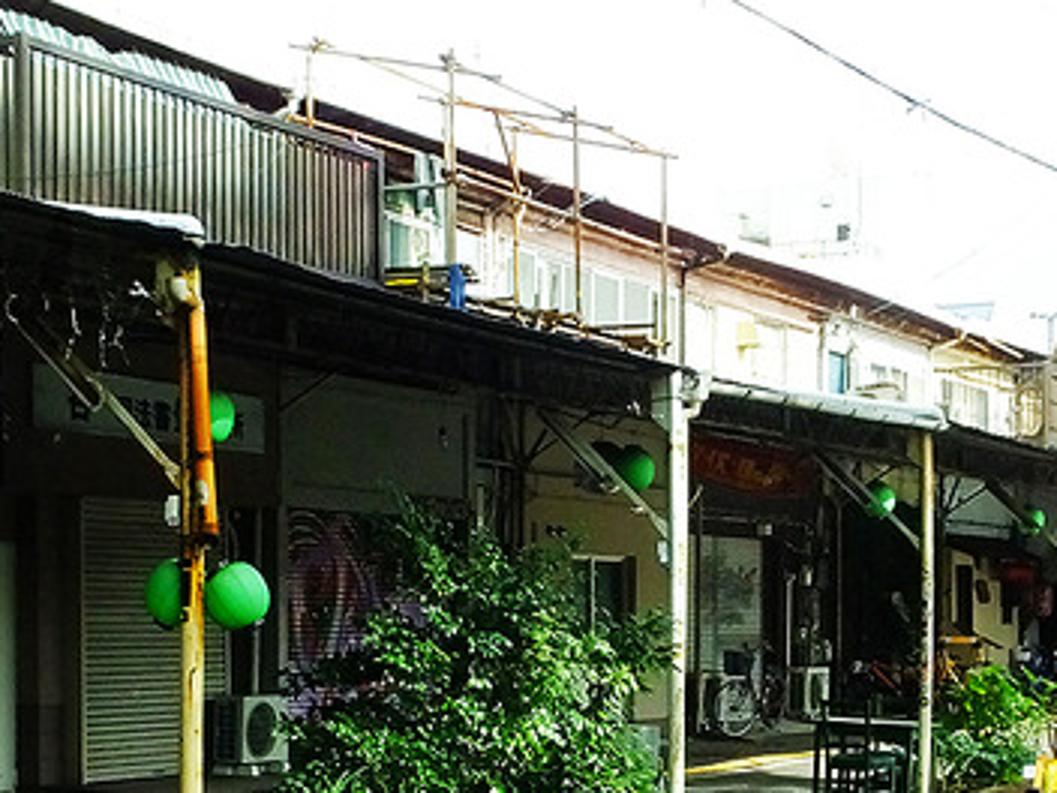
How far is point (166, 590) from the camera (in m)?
9.281
